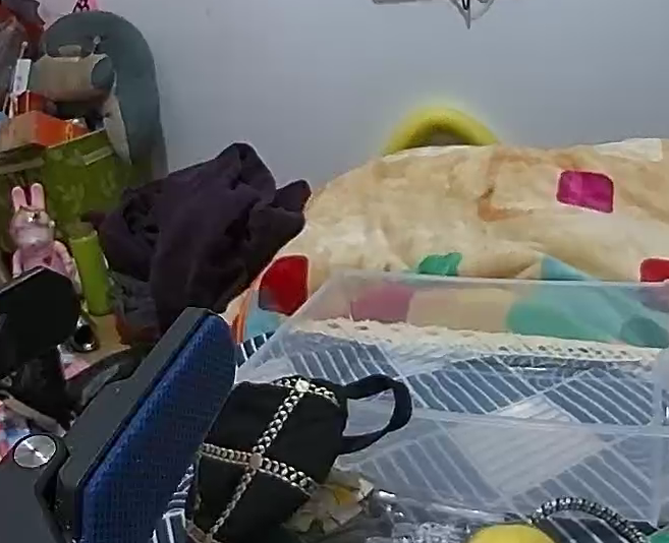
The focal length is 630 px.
Compute the depth of the spot at pixel (349, 439) in camera coordinates. Roughly is fine.
300 mm

how far apart the spot at pixel (448, 61) and the spot at pixel (308, 264)
Roughly is fine.
974 mm

The spot at pixel (258, 91) and the spot at pixel (587, 61): distance? Roughly is fine.
952 mm

Assess if the spot at pixel (448, 61) is at a larger distance from the camera than the spot at pixel (251, 517).
Yep

Report the point-to-point distance between the spot at pixel (251, 517) and the spot at pixel (425, 415). Roughly is fine.
100 mm

Is distance camera to the spot at pixel (587, 61) smaller than 800 mm?
Nope

Find the difference in distance from the camera, the spot at pixel (308, 264) versus the spot at pixel (425, 415). Roughly is fine.
570 mm

